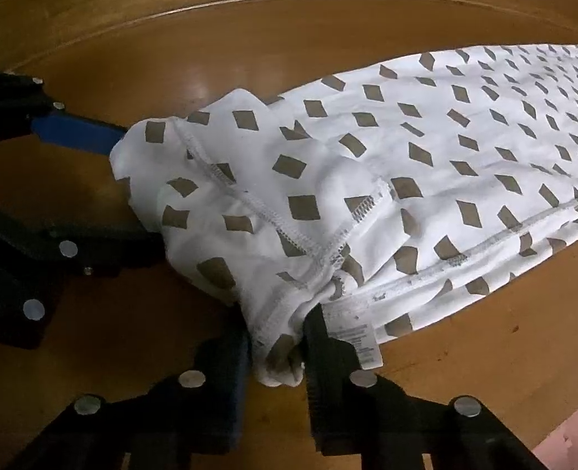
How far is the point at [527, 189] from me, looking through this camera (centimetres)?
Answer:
Close to 16.4 centimetres.
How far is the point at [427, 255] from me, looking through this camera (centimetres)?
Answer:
Close to 14.2 centimetres.
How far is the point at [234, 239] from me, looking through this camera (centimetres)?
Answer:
Close to 13.5 centimetres.
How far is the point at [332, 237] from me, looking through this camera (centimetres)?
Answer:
Close to 13.3 centimetres.
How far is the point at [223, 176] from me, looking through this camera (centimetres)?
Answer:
Close to 15.0 centimetres.
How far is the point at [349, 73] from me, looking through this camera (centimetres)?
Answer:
Close to 19.2 centimetres.
